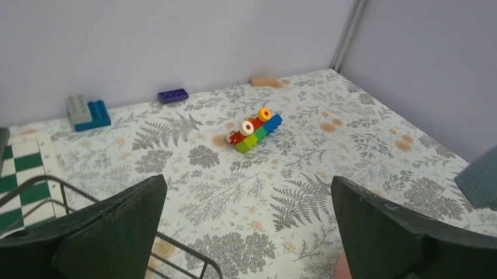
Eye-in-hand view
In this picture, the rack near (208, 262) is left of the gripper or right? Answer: Left.
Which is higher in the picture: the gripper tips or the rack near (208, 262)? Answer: The gripper tips.
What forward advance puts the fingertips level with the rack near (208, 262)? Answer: About 12 mm.
